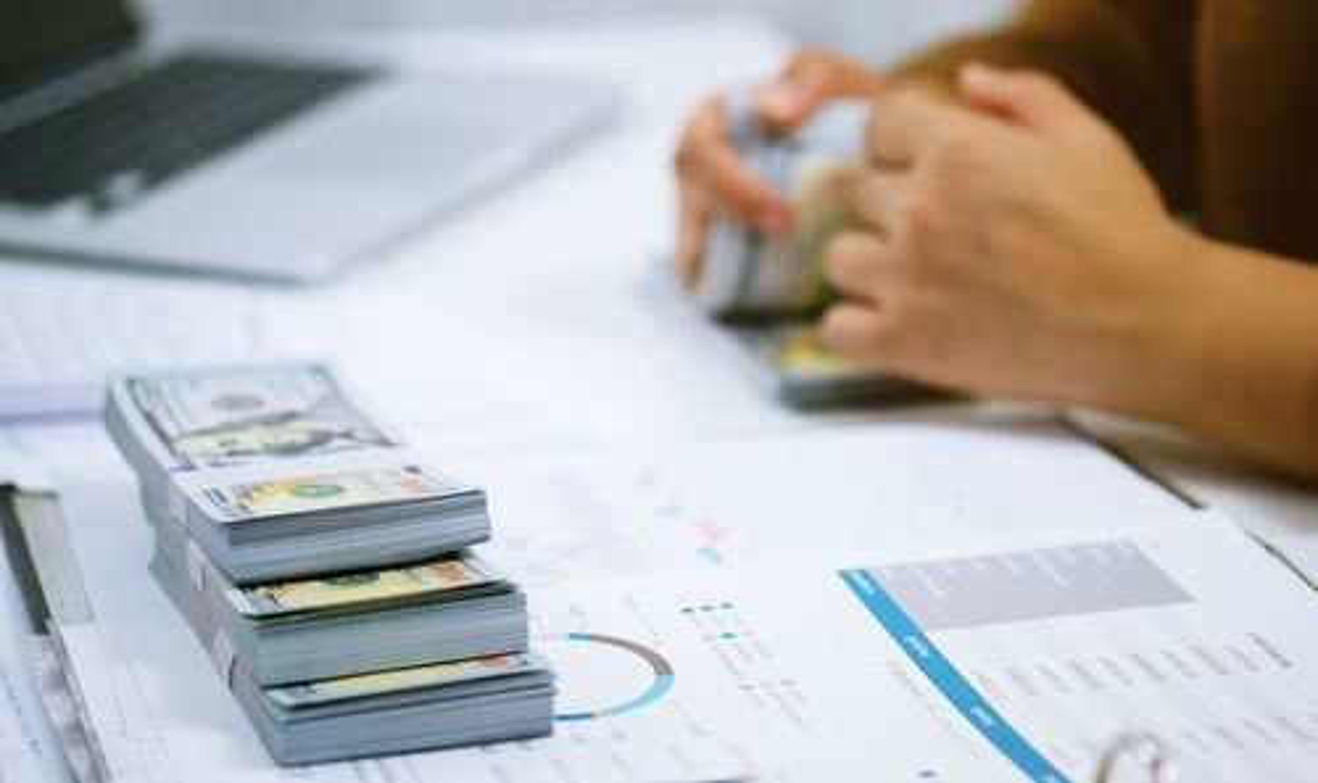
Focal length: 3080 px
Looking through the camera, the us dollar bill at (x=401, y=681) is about 28.2 inches away.
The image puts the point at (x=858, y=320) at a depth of 37.6 inches.
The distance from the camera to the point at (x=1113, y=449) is 36.1 inches.
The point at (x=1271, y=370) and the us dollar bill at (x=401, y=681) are 11.7 inches apart.
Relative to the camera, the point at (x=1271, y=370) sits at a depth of 34.7 inches.
